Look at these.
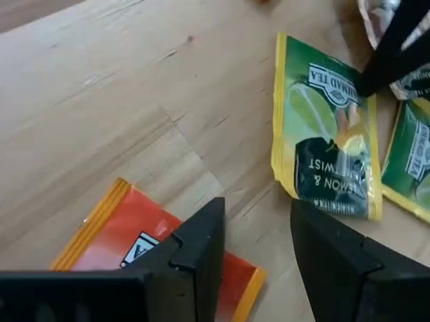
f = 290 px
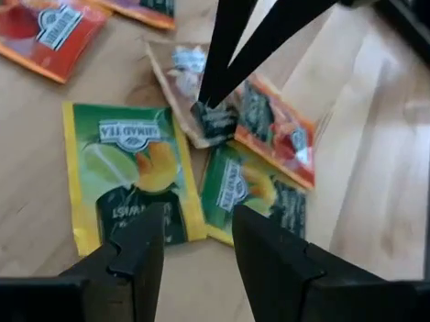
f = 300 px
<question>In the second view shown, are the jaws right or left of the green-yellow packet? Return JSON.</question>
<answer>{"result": "right"}</answer>
